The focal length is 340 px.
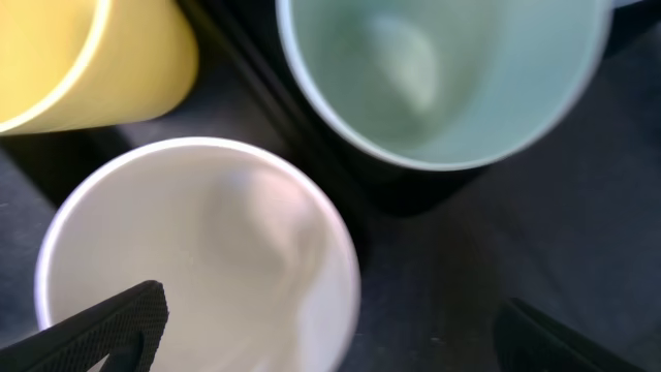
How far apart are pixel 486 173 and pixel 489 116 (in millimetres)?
70

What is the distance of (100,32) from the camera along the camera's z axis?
0.221ft

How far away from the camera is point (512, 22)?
0.113 m

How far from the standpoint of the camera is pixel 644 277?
0.619 feet

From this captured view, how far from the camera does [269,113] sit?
0.547 feet

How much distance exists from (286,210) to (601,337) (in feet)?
0.632

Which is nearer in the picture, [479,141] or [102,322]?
[102,322]

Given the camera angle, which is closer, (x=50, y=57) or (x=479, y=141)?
(x=479, y=141)

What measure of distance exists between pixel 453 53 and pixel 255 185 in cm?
10.8

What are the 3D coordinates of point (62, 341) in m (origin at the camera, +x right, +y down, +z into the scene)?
(-0.050, 0.029, 0.063)

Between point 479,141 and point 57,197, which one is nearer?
point 479,141

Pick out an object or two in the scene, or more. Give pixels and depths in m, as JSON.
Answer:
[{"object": "pale green cup", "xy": [444, 72], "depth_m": 0.155}]

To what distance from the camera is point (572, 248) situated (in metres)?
0.185

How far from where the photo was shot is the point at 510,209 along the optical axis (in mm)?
180

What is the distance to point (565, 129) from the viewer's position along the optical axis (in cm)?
17.6

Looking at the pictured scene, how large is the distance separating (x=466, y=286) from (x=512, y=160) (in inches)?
2.82

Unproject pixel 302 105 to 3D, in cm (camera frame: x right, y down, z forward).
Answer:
(-1.3, -4.1, 16.7)

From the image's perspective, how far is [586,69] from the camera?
3.40 inches
